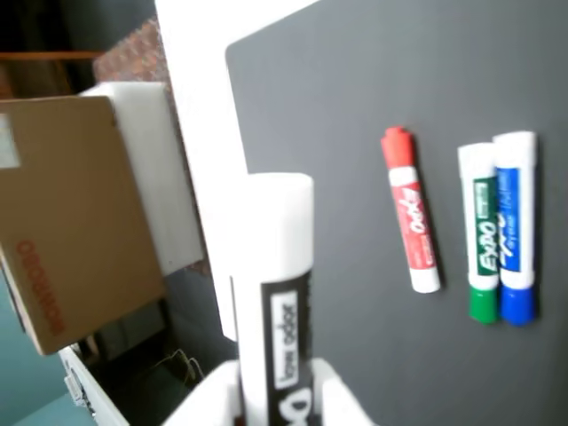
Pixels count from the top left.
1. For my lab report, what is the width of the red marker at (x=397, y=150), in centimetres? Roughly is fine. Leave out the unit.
2
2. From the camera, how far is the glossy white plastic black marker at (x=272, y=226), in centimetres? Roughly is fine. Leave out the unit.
7
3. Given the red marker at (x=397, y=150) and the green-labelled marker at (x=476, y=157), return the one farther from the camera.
red marker
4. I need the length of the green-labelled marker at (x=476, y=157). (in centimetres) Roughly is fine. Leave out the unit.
12
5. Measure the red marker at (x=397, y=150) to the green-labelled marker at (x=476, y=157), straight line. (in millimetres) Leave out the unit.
48
